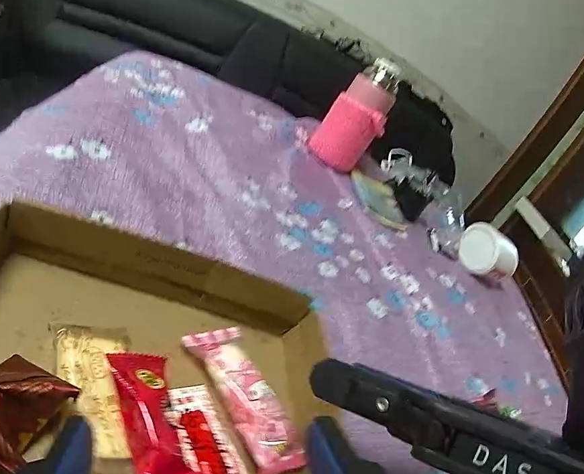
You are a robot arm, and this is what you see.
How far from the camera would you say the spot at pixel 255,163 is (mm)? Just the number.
476
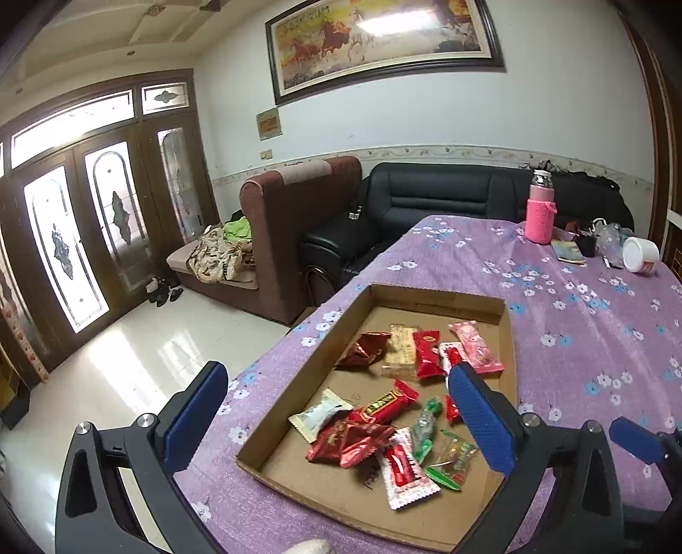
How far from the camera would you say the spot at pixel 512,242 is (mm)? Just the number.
537
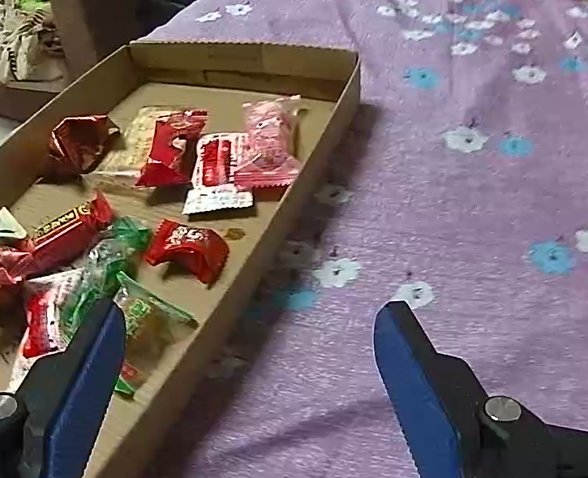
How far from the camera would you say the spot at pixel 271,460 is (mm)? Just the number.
181
